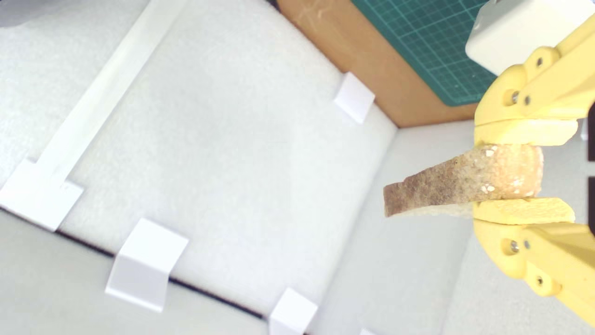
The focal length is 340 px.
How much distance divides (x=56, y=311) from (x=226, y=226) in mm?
236

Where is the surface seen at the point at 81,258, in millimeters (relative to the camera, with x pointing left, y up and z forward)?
(246, -99, 411)

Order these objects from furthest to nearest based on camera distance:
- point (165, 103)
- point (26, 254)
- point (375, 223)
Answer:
1. point (375, 223)
2. point (165, 103)
3. point (26, 254)

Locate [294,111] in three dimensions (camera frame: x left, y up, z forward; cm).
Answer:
(-1.1, 11.1, 58.7)

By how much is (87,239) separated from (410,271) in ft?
1.48

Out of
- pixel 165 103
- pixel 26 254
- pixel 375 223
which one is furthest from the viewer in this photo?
pixel 375 223

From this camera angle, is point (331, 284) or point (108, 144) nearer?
point (108, 144)

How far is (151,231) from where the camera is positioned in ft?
1.54

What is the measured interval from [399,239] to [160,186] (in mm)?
382

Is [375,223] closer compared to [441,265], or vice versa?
[441,265]

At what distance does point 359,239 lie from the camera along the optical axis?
0.63 metres

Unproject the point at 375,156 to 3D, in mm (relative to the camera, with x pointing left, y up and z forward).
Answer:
(-176, 39, 683)

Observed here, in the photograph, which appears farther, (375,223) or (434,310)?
(375,223)

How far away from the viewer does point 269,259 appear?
56.5 centimetres

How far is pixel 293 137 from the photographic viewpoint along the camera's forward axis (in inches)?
23.07

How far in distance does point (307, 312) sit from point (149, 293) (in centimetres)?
28.1

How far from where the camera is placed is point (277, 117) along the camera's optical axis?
22.44 inches

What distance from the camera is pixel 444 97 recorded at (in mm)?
599

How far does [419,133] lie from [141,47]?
503 mm

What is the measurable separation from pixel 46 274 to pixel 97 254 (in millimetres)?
67

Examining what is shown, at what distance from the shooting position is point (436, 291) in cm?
47.5

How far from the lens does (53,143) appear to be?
0.41m

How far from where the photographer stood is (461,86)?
556 millimetres
